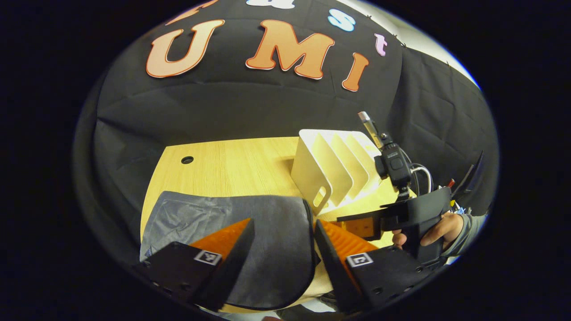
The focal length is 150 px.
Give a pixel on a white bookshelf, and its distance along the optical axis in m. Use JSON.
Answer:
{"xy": [332, 169], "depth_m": 0.428}

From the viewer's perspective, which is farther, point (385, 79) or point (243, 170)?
point (385, 79)

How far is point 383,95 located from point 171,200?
1.439 metres

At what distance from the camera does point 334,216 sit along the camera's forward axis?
409 millimetres

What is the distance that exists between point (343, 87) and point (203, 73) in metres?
0.708

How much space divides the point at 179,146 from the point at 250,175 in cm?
41.1

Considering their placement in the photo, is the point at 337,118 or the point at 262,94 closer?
the point at 262,94

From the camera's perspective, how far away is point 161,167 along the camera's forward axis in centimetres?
42.7

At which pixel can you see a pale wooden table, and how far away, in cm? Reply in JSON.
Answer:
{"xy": [232, 162], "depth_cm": 54.4}

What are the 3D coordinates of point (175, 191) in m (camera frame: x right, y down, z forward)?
(-0.358, 0.103, 0.365)

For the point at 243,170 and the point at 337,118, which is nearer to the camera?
the point at 243,170

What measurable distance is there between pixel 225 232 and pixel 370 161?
1.683 feet

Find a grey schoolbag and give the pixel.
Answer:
[276, 238]

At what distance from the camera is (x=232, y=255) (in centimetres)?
6.8

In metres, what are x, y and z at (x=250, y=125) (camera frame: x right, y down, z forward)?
(-0.163, -0.205, 0.643)

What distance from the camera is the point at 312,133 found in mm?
477

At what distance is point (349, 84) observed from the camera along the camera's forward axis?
645mm

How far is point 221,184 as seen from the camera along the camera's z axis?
17.34 inches

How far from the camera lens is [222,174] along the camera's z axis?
1.581 ft

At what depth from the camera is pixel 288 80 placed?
1.733 ft
